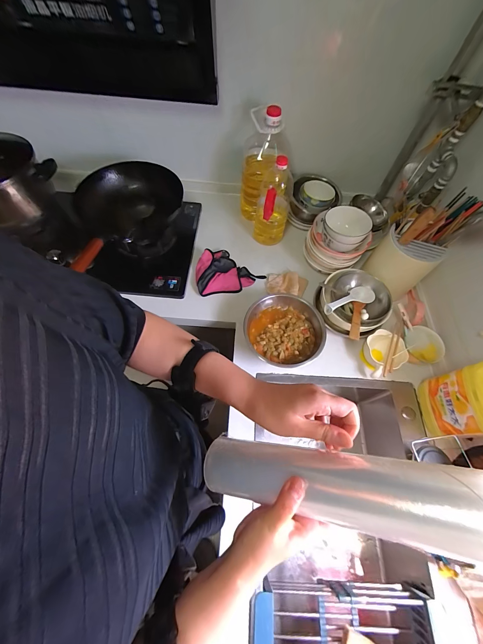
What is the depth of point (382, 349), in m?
0.69
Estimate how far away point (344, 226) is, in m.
0.73
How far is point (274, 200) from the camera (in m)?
0.77
